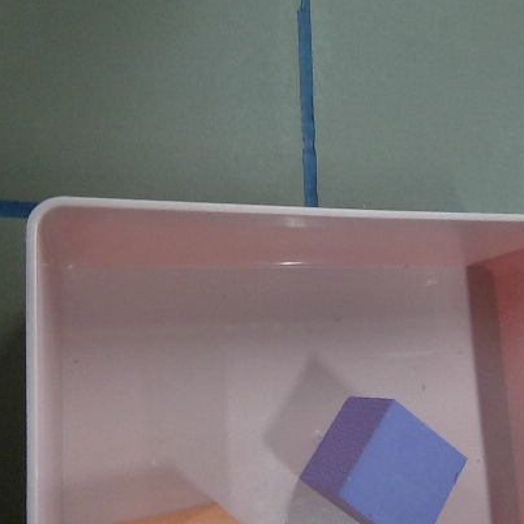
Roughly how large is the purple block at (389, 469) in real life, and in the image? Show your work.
Physical size ≈ 8.1 cm
Endpoints: (328, 432), (445, 503)
Size in the image = √((445 - 328)² + (503 - 432)²) = 137 px
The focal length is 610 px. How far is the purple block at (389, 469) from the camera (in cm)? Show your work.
Distance from the camera = focal length · physical size / size in the image = 610 · 8.1 / 137 = 36.1 cm
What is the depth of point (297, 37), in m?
0.44
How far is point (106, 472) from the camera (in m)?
0.34
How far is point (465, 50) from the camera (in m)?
0.49
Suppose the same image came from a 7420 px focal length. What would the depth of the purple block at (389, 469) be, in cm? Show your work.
Distance from the camera = focal length · physical size / size in the image = 7420 · 8.1 / 137 = 438.7 cm
